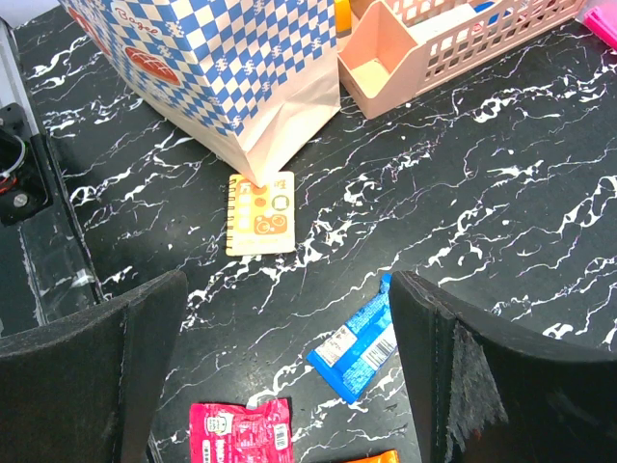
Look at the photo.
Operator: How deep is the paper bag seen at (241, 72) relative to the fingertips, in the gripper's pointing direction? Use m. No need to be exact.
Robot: 0.23 meters forward.
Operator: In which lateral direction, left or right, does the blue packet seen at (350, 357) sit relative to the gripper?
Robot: From what I can see, right.
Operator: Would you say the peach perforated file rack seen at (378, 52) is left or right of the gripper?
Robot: Right, as far as I can tell.
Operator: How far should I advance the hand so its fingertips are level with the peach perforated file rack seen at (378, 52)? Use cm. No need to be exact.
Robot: 42 centimeters forward.
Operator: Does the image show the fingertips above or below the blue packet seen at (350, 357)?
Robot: The fingertips appear above the blue packet seen at (350, 357) in the image.
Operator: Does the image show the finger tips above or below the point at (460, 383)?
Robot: The finger tips appear above the point at (460, 383) in the image.
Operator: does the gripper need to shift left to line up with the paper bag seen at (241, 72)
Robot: Yes
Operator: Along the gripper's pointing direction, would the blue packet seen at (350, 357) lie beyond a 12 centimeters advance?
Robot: No
